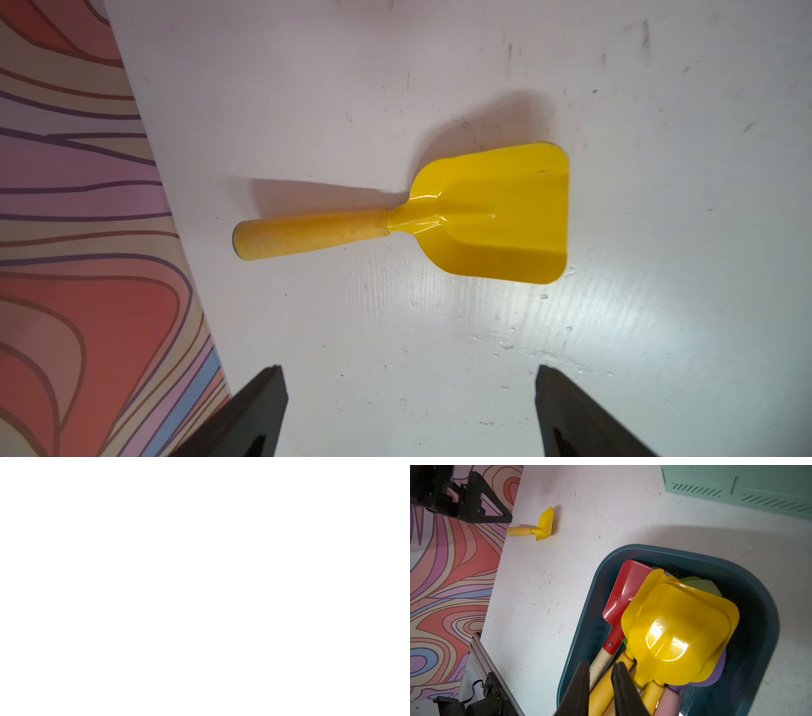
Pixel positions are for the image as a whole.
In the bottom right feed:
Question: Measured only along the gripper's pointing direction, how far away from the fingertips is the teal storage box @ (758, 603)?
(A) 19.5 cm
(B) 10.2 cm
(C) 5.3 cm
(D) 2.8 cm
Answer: (D) 2.8 cm

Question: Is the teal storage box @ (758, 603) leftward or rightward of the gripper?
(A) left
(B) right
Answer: (B) right

